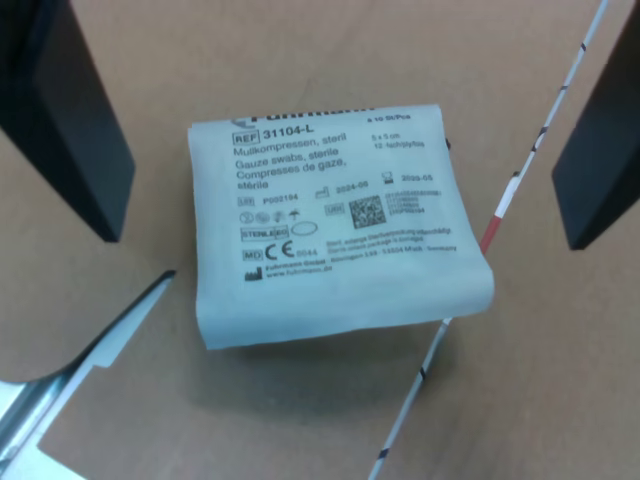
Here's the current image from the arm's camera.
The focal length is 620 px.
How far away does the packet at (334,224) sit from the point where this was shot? 157 millimetres
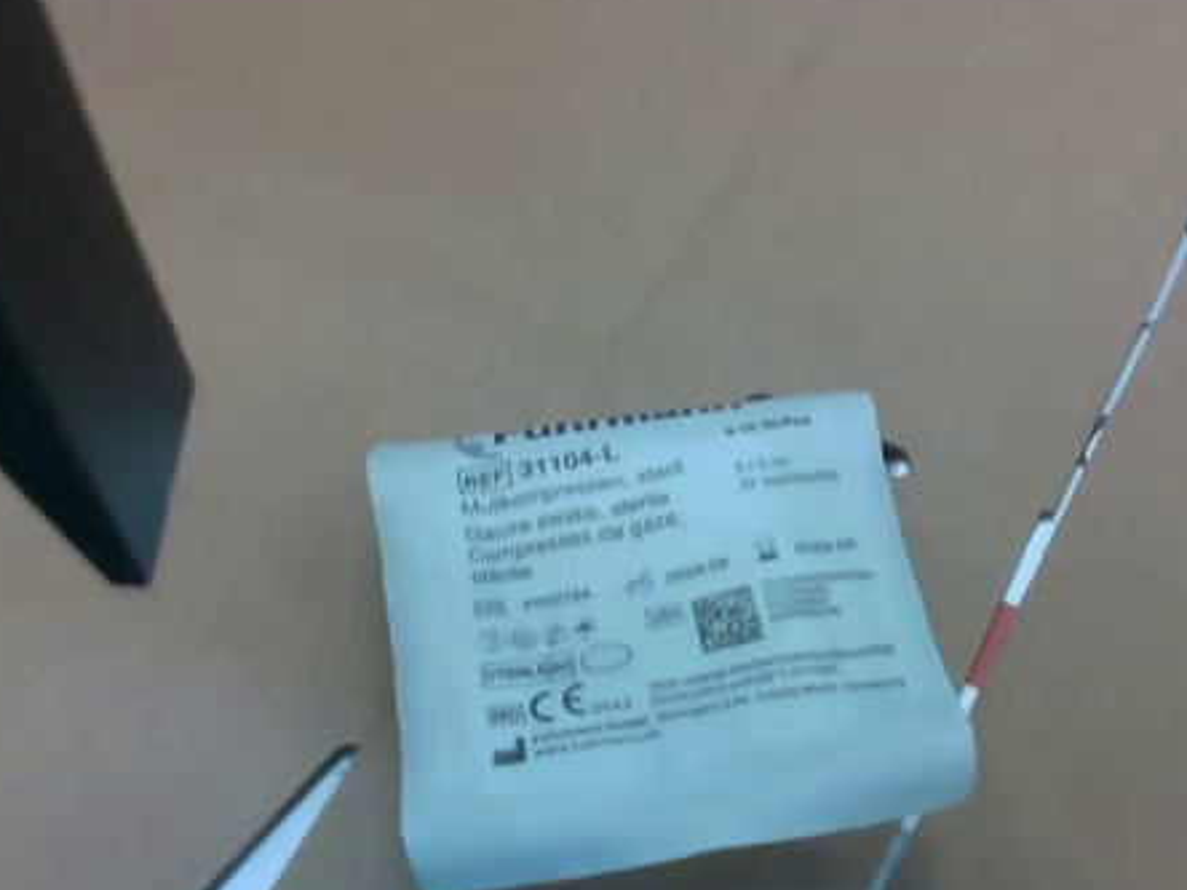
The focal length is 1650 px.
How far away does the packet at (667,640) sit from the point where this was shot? 213 millimetres
